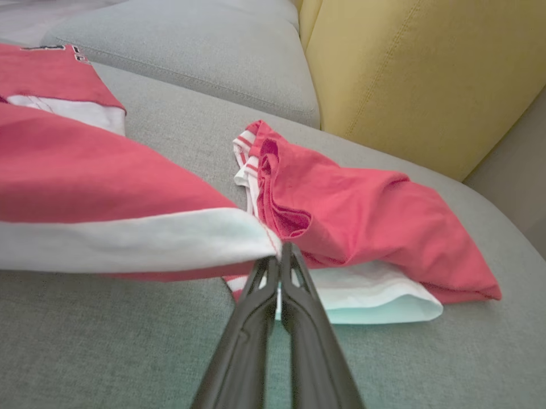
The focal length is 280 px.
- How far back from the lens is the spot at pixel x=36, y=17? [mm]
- 1452mm
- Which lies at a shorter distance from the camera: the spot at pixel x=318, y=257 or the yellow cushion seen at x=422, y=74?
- the spot at pixel x=318, y=257
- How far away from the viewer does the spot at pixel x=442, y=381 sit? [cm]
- 16.0cm
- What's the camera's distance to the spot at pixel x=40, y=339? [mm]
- 118mm
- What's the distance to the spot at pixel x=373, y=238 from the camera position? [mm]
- 174mm
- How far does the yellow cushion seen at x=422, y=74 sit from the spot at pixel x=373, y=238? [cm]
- 41.0cm
